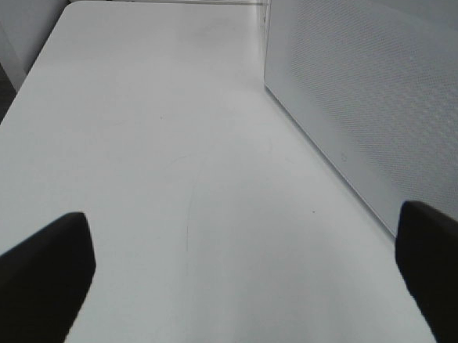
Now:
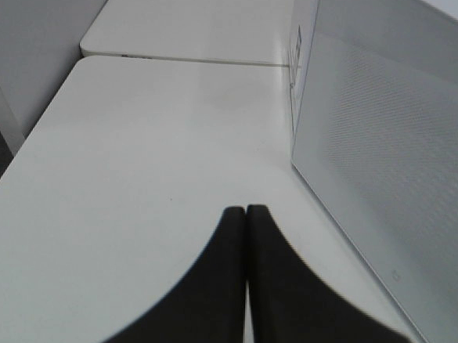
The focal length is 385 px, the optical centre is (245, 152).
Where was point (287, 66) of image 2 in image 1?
[261, 4]
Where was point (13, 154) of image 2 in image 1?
[16, 90]
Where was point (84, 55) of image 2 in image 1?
[71, 0]
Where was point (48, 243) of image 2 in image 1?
[60, 153]
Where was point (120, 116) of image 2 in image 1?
[110, 52]
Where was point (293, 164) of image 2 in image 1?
[265, 86]
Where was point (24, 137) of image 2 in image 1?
[25, 74]
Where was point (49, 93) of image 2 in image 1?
[43, 35]
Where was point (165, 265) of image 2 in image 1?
[160, 166]
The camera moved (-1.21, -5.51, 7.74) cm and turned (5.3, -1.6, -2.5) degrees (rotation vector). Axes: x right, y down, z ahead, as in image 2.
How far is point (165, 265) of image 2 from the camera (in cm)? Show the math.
In image 1: (160, 166)
Lens distortion: small
With the camera's turn undone = (160, 166) rotated by (-5.3, 1.6, 2.5) degrees = (169, 198)
Disparity in y = 198 − 265 = -67 px
Pixels from centre = 198 − 152 = 46 px
Depth = (focal length × move down − pixels from centre × move ahead) / disparity = (385 × (-5.51) − 46 × 7.74) / (-67) = (-2121.35 − 356.04) / (-67) = -2477.39 / (-67) = 37.0 cm
